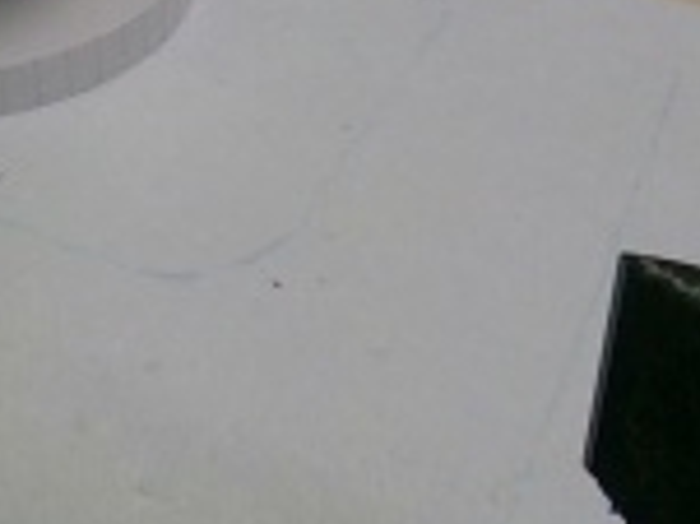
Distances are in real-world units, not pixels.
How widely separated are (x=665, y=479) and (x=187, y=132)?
19.9cm

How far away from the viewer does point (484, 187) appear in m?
0.28

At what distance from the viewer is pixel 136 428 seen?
20.2 cm

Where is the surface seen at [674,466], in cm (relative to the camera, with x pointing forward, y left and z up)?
(10.0, -3.0, -1.9)

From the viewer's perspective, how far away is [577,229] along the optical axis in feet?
0.88

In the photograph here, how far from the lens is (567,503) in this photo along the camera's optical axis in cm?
20.5

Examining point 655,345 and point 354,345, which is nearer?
point 655,345

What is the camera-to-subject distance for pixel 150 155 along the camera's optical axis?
268 mm

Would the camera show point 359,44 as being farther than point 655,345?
Yes

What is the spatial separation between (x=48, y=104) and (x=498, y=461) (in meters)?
0.16

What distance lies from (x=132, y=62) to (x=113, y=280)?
9.0cm

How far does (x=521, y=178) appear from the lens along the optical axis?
0.28 meters

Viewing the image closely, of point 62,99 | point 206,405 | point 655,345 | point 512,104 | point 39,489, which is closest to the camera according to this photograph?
point 655,345

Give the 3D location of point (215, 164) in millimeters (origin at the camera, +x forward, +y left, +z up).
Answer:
(269, 36, 26)

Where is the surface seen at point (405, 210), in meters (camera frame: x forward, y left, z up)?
(0.265, -0.013, 0.012)

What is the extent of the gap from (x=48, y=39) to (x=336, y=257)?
0.10 metres

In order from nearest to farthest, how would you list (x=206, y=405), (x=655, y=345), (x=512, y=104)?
(x=655, y=345) < (x=206, y=405) < (x=512, y=104)

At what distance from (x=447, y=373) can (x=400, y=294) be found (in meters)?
0.03

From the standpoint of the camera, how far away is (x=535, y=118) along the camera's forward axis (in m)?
0.30

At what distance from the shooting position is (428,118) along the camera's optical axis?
29.6cm

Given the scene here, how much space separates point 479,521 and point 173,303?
8.3 cm

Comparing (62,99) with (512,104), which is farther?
(512,104)

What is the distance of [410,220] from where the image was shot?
263mm
